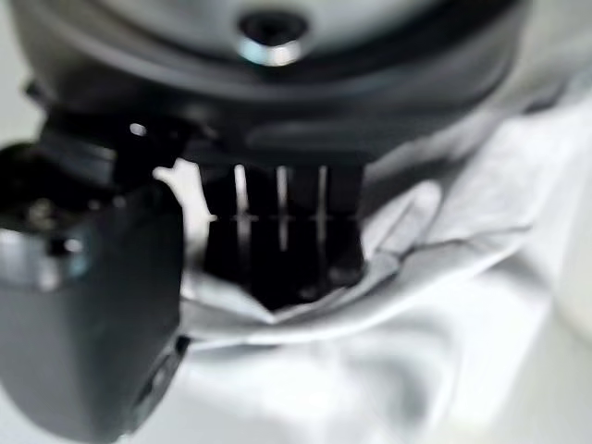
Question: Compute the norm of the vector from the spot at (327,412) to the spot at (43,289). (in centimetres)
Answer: 17.1 centimeters

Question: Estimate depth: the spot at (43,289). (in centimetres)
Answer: 4.6 centimeters

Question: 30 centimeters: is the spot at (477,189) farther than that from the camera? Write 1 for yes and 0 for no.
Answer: 0

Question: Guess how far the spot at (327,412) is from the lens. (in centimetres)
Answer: 17.0 centimeters

